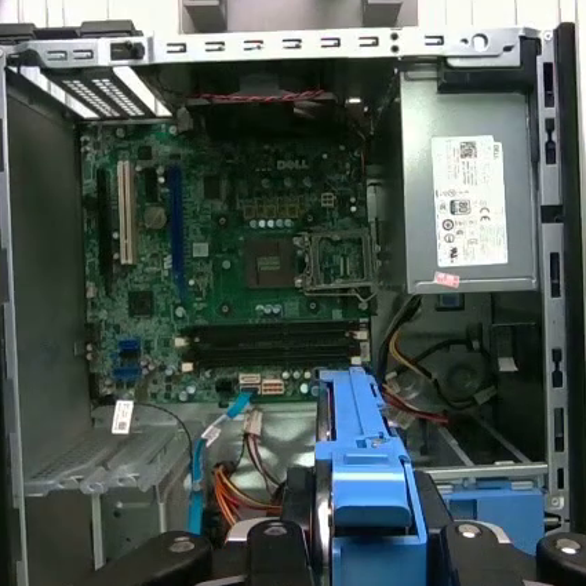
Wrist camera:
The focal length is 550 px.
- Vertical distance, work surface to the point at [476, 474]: 16.6 centimeters
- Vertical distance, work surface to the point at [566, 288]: 17.1 centimeters
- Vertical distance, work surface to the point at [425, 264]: 16.0 centimeters
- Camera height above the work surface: 48.8 centimeters
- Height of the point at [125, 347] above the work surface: 2.6 centimeters
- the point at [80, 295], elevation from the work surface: 2.4 centimeters
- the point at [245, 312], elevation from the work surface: 1.9 centimeters
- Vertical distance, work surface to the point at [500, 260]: 16.1 centimeters
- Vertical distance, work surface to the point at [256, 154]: 1.8 centimeters
